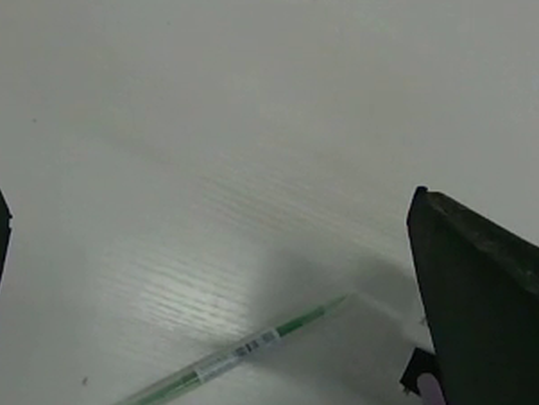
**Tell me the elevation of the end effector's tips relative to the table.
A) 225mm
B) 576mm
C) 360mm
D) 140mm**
A)

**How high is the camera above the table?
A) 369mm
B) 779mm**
A)

